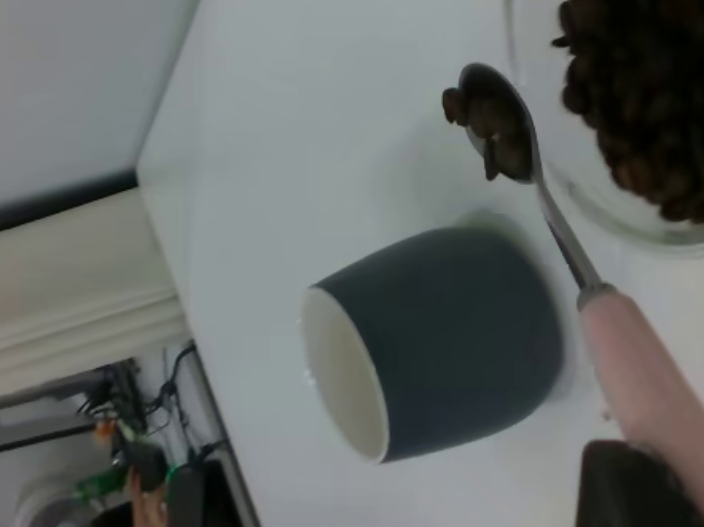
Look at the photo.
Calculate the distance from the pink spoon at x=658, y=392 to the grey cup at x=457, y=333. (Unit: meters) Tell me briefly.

0.257 m or so.

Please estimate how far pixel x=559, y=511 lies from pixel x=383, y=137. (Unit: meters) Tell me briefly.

Best guess: 0.199 m.

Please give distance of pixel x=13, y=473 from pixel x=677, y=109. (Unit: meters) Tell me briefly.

Somewhere around 2.702 m.

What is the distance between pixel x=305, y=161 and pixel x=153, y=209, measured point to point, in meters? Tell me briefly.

Straight line: 0.435 m.

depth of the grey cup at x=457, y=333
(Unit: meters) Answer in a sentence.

The grey cup at x=457, y=333 sits about 0.380 m away.

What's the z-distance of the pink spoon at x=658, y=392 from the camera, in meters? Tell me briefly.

Somewhere near 0.124 m.

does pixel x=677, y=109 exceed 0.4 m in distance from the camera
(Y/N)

N.

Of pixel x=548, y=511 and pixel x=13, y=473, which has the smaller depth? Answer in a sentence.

It looks like pixel x=548, y=511 is nearer.

